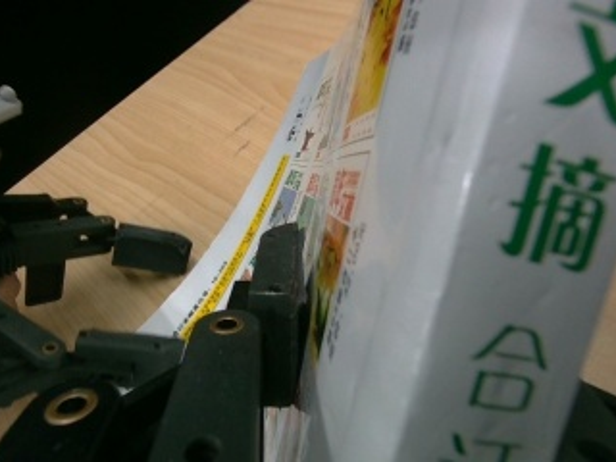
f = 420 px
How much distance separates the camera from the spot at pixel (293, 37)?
365 mm
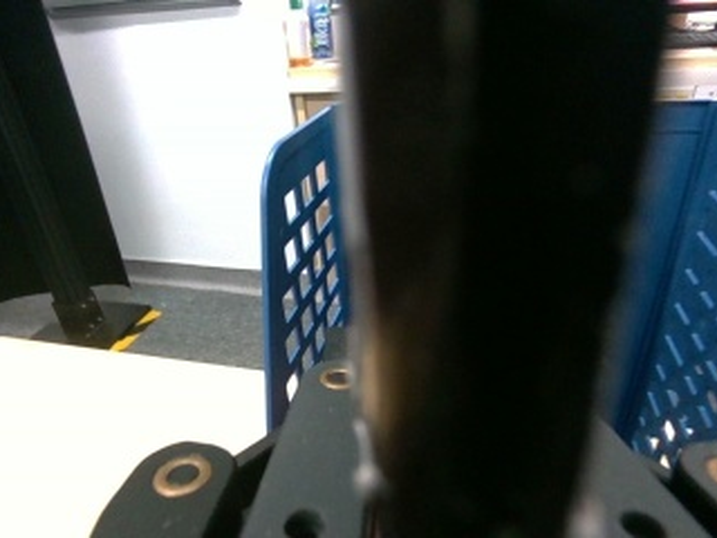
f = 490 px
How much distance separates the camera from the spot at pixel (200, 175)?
1566 mm
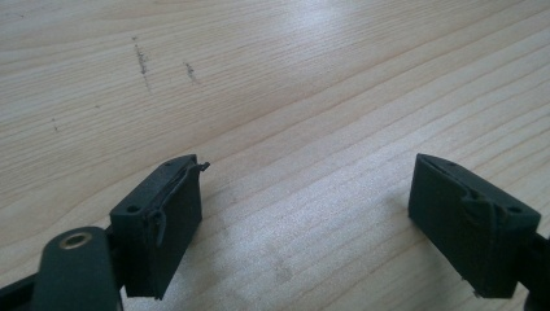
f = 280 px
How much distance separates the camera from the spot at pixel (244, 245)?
98 mm
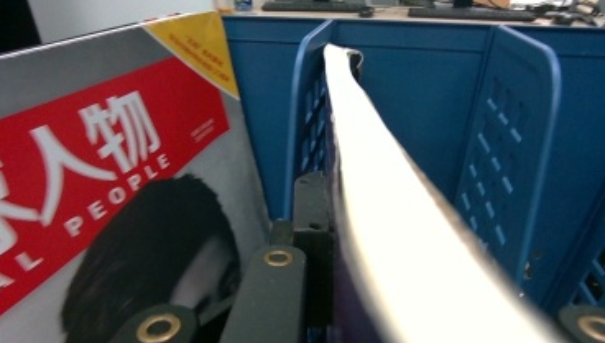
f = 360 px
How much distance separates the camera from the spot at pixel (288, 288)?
69 mm
